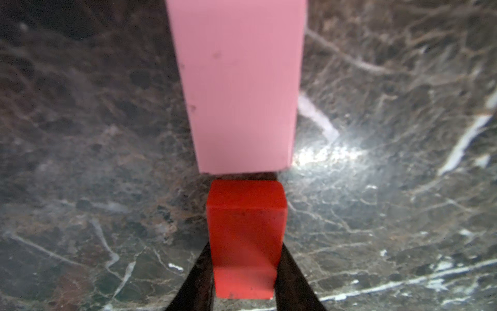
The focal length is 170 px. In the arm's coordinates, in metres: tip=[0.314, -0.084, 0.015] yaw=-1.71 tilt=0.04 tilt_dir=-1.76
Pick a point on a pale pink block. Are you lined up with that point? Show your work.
Pale pink block: pixel (239, 86)
Where the gripper would land: (244, 249)
Offset right in the image ≈ -0.001 m
Offset up in the image ≈ 0.082 m
Image right, in the arm's axes = (cos(yaw), sin(yaw)) = (cos(-1.71), sin(-1.71)) = (-0.139, -0.990)
Image up, in the arm's axes = (-sin(yaw), cos(yaw)) = (0.990, -0.139)
Move = offset right * image right + offset up * image up = -0.001 * (-0.139, -0.990) + 0.082 * (0.990, -0.139) = (0.081, -0.010) m
New position = tip + move = (0.314, -0.084) + (0.081, -0.010) = (0.395, -0.094) m
Distance to move = sqrt(0.081^2 + (-0.010)^2) = 0.082 m
Lined up (within 0.02 m)? 0.082 >= 0.02, so no
